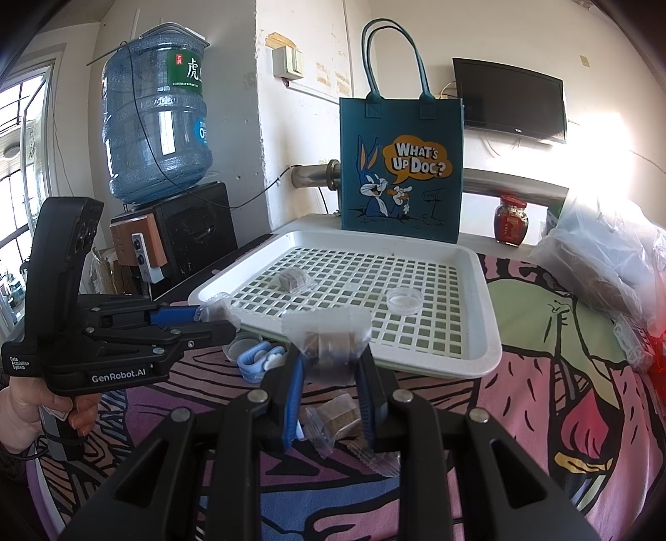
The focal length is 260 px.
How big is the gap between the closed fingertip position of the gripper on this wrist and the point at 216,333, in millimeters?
91

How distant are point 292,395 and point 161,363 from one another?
0.278 ft

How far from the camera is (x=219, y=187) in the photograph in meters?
0.532

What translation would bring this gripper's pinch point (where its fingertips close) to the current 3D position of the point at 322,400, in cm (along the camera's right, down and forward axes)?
(-0.7, 5.7, 5.5)

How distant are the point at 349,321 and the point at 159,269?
479 millimetres

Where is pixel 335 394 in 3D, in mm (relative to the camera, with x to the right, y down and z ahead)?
(5, 90, 188)

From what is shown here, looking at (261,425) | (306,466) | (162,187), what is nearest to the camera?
(261,425)

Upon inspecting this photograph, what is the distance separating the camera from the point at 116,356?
93mm

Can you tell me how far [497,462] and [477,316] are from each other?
19.5 centimetres

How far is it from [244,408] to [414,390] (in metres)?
0.155

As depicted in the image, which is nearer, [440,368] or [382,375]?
[382,375]

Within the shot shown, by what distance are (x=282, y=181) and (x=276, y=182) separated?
2.3cm

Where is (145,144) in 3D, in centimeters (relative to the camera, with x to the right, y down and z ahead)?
(-35.1, -26.0, 33.9)

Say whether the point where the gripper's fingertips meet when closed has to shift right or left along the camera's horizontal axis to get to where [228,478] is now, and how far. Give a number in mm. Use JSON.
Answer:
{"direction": "left", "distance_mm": 25}

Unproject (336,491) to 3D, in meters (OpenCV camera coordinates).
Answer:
(0.004, 0.128, 0.117)

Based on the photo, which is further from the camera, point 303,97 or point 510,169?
point 510,169

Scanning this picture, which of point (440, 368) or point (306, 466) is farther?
point (440, 368)

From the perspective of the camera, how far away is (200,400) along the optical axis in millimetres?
180

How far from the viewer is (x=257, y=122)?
0.489 meters

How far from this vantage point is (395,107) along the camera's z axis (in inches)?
16.38

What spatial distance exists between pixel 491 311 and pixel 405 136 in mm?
392

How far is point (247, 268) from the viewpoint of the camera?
0.343 m

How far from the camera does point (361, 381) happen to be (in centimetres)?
9.2

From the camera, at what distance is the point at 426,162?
1.440 ft

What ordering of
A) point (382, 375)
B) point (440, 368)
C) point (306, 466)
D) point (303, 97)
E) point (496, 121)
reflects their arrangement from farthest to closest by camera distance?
point (496, 121) → point (303, 97) → point (440, 368) → point (306, 466) → point (382, 375)

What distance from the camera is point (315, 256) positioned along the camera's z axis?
1.309ft

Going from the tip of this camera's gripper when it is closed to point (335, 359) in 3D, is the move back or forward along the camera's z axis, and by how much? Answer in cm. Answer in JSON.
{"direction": "back", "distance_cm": 2.3}
